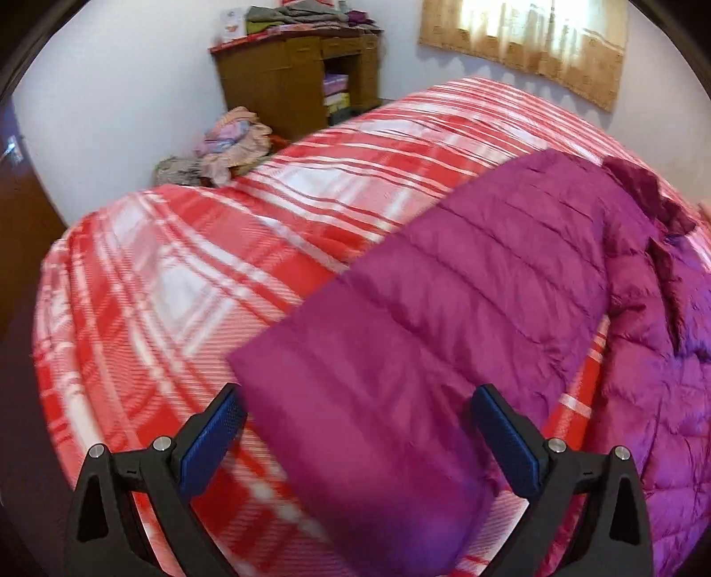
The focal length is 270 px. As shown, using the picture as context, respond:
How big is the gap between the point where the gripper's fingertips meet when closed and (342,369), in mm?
19

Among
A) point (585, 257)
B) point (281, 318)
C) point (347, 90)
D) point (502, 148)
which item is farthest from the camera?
point (347, 90)

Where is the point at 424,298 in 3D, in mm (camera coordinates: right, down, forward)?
(34, -4, 136)

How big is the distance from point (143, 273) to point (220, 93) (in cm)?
182.0

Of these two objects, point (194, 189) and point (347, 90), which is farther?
point (347, 90)

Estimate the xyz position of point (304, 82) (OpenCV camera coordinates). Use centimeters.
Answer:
(-30.1, -124.2, 112.5)

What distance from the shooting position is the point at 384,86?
178.7cm

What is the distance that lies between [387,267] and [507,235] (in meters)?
0.091

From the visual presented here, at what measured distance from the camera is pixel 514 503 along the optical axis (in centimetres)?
8.3

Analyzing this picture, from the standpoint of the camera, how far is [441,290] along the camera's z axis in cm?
13.9

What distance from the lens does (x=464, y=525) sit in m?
0.077

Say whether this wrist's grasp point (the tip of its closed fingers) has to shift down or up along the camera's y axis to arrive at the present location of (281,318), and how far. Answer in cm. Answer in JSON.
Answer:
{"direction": "up", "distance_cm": 2.8}

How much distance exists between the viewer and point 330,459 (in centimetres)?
9.0

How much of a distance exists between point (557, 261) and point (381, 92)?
98.04 inches

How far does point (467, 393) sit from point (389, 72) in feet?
8.267

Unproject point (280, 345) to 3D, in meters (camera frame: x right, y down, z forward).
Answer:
(-0.035, 0.018, 0.119)

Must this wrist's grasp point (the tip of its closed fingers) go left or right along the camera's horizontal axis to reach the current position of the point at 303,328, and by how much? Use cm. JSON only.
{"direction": "left", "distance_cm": 2.5}

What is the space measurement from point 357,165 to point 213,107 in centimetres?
175.2

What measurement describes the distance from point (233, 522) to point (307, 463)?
0.155ft

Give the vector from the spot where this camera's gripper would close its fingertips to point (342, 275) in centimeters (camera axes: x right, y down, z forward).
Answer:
(-0.8, -5.0, 1.1)

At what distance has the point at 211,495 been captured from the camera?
3.34 inches

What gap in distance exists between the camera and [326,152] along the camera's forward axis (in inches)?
10.10

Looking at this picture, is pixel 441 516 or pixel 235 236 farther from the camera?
pixel 235 236

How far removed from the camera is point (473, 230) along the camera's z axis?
0.162 meters

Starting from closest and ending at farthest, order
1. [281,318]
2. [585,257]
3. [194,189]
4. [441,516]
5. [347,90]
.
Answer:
[441,516]
[281,318]
[585,257]
[194,189]
[347,90]

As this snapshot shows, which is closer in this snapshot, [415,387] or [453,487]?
[453,487]

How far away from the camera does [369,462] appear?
90 mm
